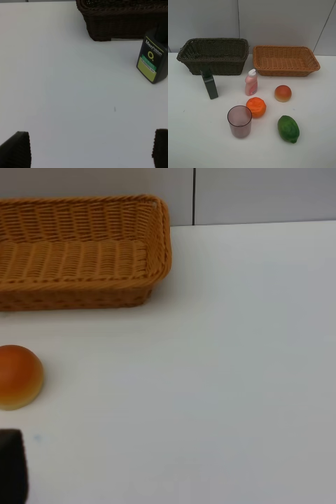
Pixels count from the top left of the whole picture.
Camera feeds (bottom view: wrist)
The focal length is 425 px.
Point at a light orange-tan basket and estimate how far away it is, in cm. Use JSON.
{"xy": [55, 252], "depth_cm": 62.9}
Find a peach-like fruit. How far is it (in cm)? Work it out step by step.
Location: (9, 376)
Endpoints: (9, 345), (9, 409)
Apparent span = 409 - 345 = 64 px
Physical span ~ 6.6 cm
Depth = focal length * physical span / apparent span = 425 * 6.6 / 64 = 43.8 cm
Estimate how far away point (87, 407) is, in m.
0.452
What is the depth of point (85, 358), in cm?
49.8
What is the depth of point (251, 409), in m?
0.448
